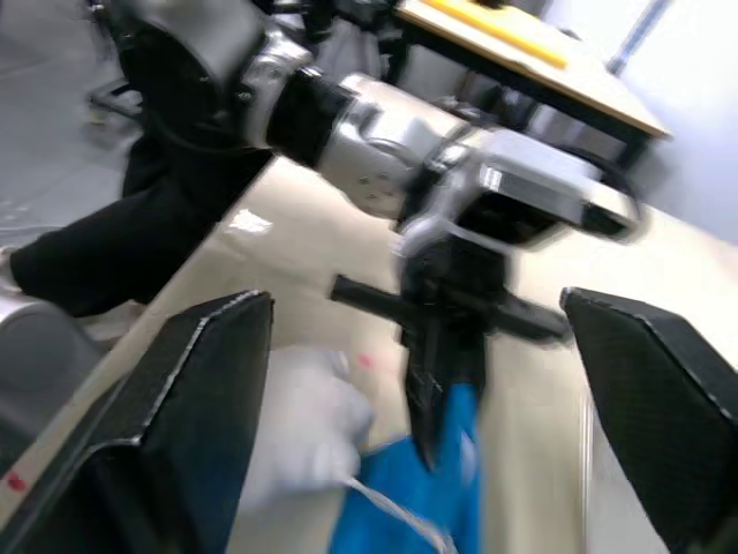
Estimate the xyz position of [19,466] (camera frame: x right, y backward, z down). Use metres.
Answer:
(-0.137, -0.174, 0.076)

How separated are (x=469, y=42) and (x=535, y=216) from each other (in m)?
1.096

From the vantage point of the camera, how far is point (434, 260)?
0.696 ft

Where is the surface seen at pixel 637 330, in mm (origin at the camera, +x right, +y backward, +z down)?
(44, -74, 10)

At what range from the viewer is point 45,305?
1.137 ft

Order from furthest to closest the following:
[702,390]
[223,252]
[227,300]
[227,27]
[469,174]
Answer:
[223,252], [227,27], [469,174], [227,300], [702,390]

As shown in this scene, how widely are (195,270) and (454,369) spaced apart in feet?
0.560

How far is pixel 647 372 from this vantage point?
71 mm

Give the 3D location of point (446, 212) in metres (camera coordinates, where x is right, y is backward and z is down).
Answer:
(0.036, -0.214, -0.028)

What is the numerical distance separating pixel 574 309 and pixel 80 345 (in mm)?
400

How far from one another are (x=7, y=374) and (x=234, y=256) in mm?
189

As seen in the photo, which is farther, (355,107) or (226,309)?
(355,107)

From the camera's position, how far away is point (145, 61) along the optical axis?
0.815ft

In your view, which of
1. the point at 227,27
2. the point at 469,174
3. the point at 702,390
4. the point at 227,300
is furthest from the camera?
the point at 227,27

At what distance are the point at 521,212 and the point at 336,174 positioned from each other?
13.4 centimetres

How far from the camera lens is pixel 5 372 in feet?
1.031

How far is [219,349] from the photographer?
0.072 metres

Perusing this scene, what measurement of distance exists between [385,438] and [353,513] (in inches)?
1.98

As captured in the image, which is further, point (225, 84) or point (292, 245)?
point (292, 245)

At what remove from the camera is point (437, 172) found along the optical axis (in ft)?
0.836

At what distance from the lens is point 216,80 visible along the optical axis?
0.248 meters

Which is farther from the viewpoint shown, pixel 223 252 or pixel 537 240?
pixel 223 252

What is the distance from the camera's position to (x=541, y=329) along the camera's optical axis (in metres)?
0.210
